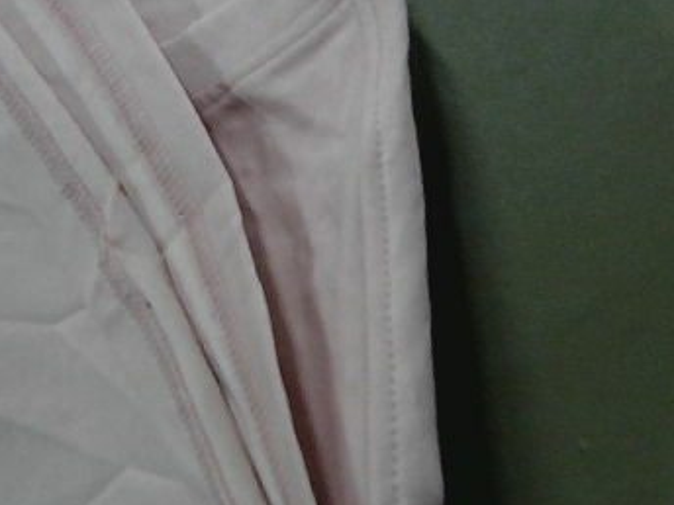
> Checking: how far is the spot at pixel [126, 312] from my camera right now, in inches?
8.4 in
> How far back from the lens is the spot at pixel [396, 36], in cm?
20.3 cm
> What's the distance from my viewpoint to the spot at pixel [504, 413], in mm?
217 mm
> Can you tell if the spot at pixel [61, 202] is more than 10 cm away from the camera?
yes
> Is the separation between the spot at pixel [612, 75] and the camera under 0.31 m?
yes
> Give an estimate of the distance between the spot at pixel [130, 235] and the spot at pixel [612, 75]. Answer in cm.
11.9 cm
